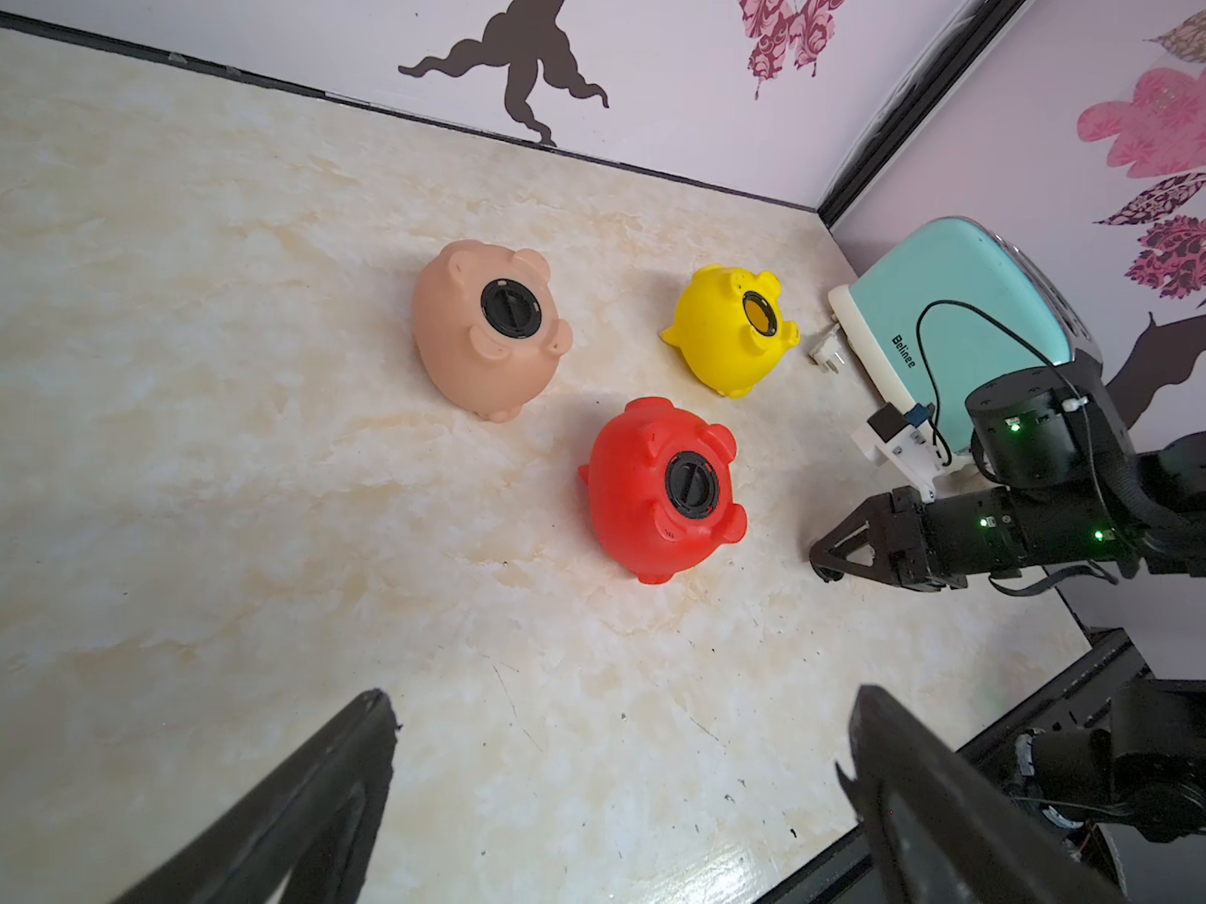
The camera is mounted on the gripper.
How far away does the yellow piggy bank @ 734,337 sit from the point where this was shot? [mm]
460 mm or so.
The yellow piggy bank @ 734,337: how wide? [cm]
Maybe 11.5 cm.
